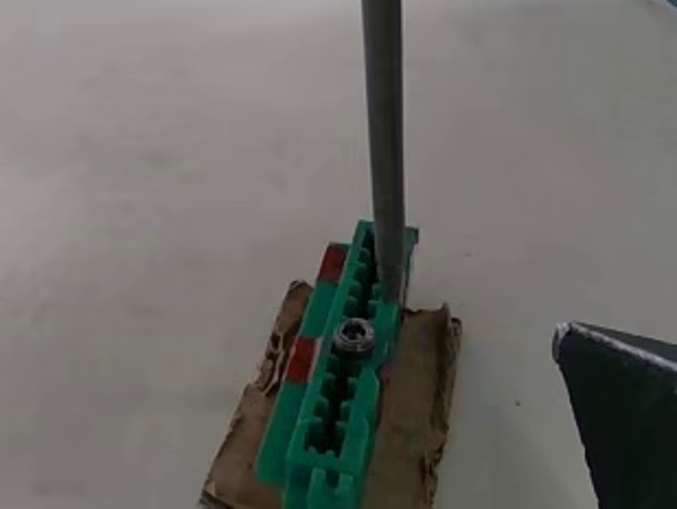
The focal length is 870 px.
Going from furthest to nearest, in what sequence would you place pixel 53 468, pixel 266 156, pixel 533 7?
pixel 533 7 > pixel 266 156 > pixel 53 468

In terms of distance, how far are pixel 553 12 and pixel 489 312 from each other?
0.098 meters

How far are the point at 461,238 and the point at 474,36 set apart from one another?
6.9cm

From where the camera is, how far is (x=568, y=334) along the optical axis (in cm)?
10.6

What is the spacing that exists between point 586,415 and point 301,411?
0.032m

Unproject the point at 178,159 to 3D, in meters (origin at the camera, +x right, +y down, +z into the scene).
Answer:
(-0.030, -0.018, 0.160)

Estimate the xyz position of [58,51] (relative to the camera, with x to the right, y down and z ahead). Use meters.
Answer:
(-0.063, -0.045, 0.188)

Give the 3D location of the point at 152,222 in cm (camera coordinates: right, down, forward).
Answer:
(-3.2, -0.5, 14.6)

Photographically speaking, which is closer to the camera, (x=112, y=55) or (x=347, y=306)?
(x=347, y=306)

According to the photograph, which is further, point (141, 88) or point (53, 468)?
point (141, 88)

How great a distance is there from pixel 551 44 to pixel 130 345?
4.56 inches

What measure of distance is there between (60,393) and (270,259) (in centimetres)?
4.0

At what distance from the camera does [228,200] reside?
0.151 metres

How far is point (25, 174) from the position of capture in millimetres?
155

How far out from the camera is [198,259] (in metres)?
0.139

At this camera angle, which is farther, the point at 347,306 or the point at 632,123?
the point at 632,123

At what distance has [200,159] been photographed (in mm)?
160

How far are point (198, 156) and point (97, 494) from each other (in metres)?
0.073

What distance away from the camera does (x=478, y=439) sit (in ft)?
0.381

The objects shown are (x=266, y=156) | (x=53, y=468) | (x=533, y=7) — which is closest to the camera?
(x=53, y=468)

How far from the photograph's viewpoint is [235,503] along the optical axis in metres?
0.105

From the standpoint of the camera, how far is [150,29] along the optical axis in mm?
196

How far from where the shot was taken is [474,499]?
0.359 feet
